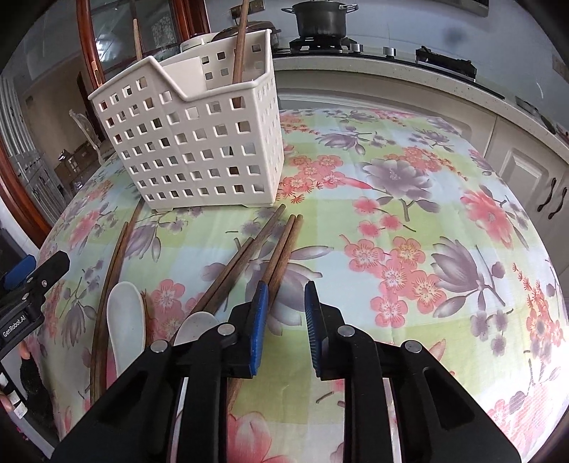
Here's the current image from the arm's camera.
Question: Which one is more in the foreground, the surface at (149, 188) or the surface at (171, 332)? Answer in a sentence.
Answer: Out of the surface at (149, 188) and the surface at (171, 332), closest to the camera is the surface at (171, 332).

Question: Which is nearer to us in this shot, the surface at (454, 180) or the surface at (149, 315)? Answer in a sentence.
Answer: Between the surface at (454, 180) and the surface at (149, 315), the one more in the foreground is the surface at (149, 315).

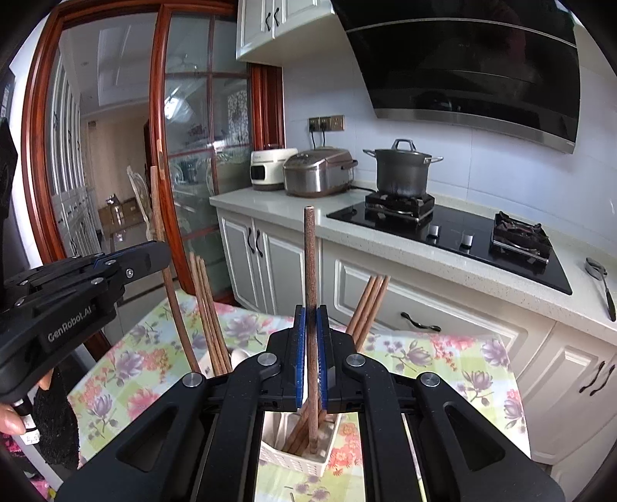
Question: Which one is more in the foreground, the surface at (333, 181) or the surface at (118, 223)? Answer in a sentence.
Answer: Out of the surface at (333, 181) and the surface at (118, 223), closest to the camera is the surface at (333, 181).

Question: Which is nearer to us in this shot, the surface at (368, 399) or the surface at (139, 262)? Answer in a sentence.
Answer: Between the surface at (368, 399) and the surface at (139, 262), the one more in the foreground is the surface at (368, 399).

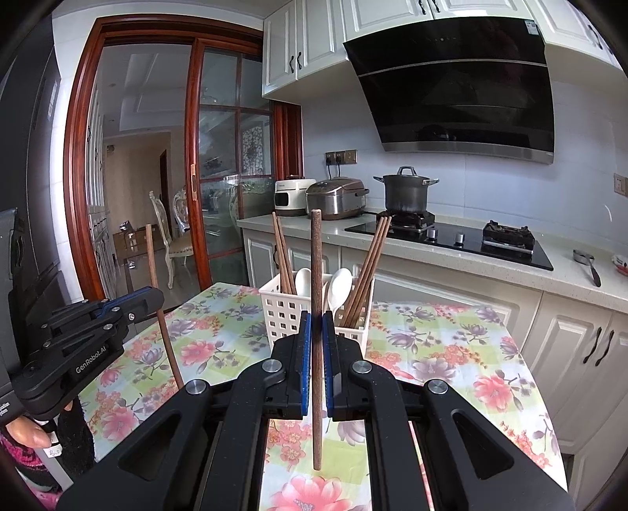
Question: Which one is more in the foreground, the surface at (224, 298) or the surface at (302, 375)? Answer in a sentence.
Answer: Out of the surface at (224, 298) and the surface at (302, 375), closest to the camera is the surface at (302, 375).

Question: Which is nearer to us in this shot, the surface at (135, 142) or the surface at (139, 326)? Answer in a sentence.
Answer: Between the surface at (135, 142) and the surface at (139, 326), the one more in the foreground is the surface at (139, 326).

